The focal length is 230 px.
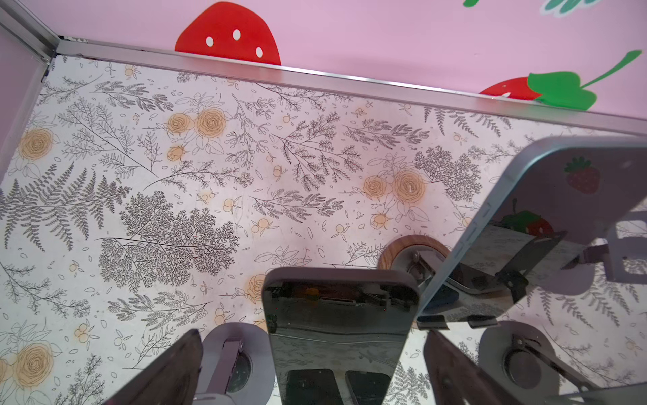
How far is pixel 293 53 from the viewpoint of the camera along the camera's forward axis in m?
0.308

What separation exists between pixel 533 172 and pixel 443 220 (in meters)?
0.190

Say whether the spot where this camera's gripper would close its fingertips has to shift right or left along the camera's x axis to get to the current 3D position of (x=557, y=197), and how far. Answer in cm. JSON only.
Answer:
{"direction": "right", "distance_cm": 10.9}

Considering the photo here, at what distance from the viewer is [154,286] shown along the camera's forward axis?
0.820ft

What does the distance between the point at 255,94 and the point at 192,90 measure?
0.083 m

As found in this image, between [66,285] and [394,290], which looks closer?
[394,290]

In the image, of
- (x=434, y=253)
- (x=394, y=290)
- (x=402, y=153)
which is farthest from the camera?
(x=402, y=153)

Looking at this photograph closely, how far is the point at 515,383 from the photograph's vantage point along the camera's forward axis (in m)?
0.230

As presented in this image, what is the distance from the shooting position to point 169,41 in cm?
31.9

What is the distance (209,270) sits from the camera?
10.00 inches

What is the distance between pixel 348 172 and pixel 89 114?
34.0 cm

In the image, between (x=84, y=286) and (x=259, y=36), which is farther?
(x=259, y=36)

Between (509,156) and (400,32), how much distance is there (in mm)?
196

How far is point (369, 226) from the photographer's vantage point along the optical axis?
0.266 m

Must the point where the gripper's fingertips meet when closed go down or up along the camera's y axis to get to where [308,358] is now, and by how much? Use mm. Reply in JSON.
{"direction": "down", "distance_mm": 25}

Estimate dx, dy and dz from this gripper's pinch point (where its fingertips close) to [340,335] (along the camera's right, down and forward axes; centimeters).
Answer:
(1.4, 0.7, 2.0)

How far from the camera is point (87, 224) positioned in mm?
264

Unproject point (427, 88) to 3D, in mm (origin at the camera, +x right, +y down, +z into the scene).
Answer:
(158, -161, 316)

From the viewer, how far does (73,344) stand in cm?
23.7

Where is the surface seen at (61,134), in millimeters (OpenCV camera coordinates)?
(-319, -93, 287)

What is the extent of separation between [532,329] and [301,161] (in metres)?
0.311

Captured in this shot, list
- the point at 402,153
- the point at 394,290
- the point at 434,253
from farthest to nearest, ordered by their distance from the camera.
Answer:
the point at 402,153 → the point at 434,253 → the point at 394,290

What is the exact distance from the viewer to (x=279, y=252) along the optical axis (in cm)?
25.9

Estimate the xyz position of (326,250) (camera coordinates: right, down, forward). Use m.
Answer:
(0.014, 0.041, 0.259)

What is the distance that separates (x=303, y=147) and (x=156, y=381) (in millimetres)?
253

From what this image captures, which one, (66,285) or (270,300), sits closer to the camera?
(270,300)

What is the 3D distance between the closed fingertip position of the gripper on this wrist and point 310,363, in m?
0.046
